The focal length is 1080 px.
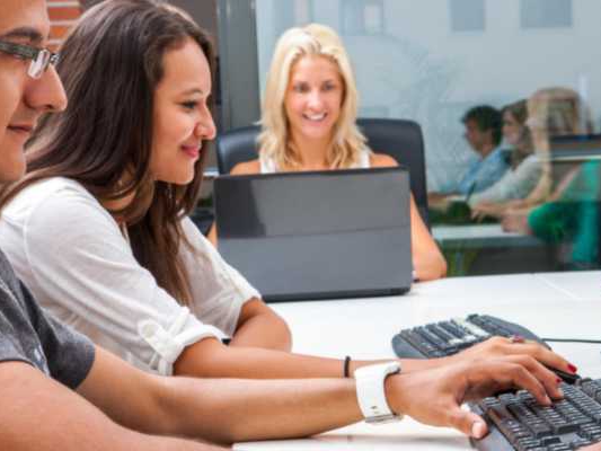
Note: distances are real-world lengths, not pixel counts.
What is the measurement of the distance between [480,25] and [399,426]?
3.42 meters

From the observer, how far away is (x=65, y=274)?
5.37 feet

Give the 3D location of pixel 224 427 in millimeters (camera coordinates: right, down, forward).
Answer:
(-92, 248, 1330)

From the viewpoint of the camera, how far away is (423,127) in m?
4.53

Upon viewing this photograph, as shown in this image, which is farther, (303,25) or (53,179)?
(303,25)

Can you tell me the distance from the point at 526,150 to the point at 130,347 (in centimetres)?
323

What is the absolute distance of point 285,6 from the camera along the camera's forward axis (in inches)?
178

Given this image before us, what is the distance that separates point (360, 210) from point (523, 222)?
2.28 m

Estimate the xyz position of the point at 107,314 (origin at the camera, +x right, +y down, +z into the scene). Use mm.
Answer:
(-286, 131, 1624)

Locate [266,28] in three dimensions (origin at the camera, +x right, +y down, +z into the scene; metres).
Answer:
(-0.14, -0.82, 4.53)

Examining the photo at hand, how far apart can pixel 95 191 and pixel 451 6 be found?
3057 mm

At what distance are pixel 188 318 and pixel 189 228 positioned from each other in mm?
522

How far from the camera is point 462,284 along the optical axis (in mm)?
2811

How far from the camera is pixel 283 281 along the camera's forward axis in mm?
2581

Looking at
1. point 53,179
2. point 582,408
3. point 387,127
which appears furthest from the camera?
point 387,127

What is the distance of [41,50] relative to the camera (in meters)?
0.98

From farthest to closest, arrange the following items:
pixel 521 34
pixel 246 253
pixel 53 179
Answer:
pixel 521 34 → pixel 246 253 → pixel 53 179

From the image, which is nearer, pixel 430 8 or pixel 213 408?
pixel 213 408

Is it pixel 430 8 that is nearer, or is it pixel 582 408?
pixel 582 408

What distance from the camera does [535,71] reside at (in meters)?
4.48

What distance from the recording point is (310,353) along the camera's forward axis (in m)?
1.95

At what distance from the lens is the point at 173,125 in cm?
180

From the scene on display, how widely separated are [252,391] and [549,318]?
98 centimetres
